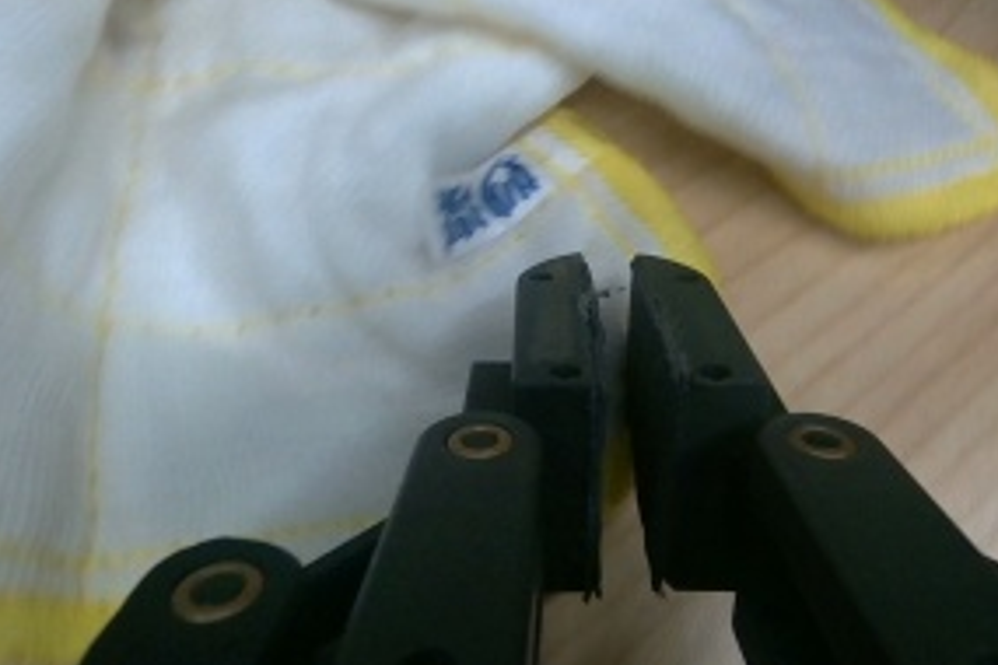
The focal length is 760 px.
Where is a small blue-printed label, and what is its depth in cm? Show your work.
Pixel: (488, 201)
Endpoints: (440, 222), (545, 175)
Size in the image = √((545 - 440)² + (222 - 175)²) = 115 px
Actual size ≈ 1.6 cm
Distance = focal length × actual size / size in the image = 760 × 1.6 / 115 = 10.6 cm
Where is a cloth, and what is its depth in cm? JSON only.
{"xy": [197, 162], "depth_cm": 10.7}
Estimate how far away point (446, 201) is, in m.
0.103
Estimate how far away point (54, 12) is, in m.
0.109
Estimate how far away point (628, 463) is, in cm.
9.0
